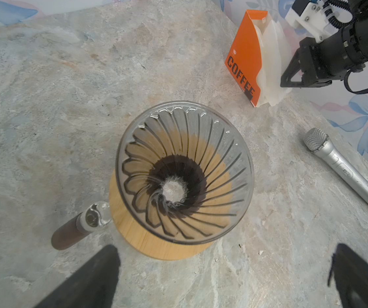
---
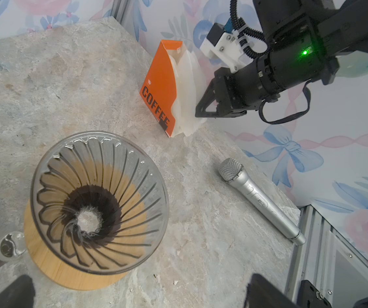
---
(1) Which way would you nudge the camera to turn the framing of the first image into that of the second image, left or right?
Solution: Right.
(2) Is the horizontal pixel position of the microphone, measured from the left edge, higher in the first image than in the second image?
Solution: Yes.
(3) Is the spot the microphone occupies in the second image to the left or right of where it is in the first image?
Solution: Left.
